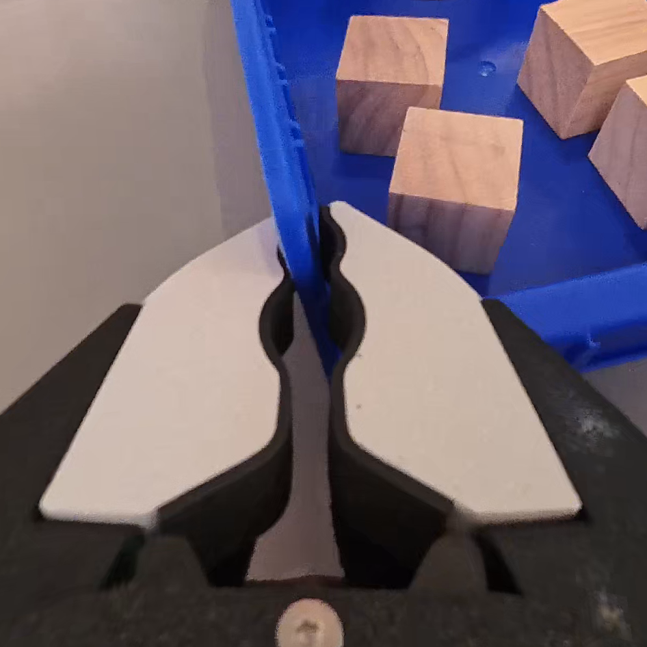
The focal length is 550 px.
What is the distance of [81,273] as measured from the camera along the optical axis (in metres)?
0.229

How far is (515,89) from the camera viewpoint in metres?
0.232

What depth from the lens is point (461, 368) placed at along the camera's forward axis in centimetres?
8.4

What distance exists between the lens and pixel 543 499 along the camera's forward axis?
6.8 cm

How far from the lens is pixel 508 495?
6.8 cm

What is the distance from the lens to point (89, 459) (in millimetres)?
71

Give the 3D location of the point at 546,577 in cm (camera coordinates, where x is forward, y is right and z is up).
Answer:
(6.1, 2.3, -2.5)

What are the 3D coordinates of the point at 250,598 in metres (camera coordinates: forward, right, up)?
(0.055, -0.007, -0.025)

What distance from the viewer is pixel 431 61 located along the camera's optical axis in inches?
7.51

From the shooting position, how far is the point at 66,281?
0.227 metres

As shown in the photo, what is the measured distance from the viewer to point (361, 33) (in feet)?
0.655
